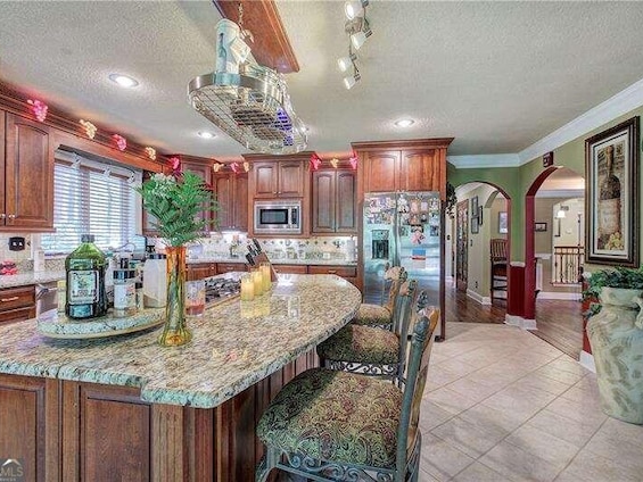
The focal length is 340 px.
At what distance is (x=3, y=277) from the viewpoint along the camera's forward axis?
2838 millimetres

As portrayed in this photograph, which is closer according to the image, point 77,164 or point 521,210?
point 77,164

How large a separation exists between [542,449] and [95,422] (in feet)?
7.63

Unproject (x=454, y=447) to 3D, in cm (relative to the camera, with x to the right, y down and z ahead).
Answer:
(79, 123, 204)

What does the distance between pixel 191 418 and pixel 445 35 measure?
2.30 meters

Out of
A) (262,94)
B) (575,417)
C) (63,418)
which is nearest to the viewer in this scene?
(63,418)

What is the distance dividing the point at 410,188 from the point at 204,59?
277cm

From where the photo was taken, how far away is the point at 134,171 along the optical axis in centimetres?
473

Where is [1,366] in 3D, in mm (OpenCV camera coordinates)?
(-936, 368, 985)

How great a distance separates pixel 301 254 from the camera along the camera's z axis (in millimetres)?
5508

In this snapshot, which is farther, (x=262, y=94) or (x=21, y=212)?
(x=21, y=212)

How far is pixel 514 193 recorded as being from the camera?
488cm

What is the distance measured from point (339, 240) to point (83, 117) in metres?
3.56

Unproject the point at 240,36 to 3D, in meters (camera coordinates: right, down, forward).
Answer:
(-0.39, -0.99, 1.65)

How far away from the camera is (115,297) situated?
128 centimetres

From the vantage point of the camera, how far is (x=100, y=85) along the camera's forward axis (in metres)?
2.73

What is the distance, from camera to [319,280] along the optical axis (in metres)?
2.75

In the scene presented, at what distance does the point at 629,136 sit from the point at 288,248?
4193mm

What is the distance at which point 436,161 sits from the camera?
4197 mm

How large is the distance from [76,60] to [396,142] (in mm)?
3230

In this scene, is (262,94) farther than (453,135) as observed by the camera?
No

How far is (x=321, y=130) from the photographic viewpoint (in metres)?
3.83

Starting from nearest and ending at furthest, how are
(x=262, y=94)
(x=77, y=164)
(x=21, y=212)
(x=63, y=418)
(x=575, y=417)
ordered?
(x=63, y=418) < (x=262, y=94) < (x=575, y=417) < (x=21, y=212) < (x=77, y=164)
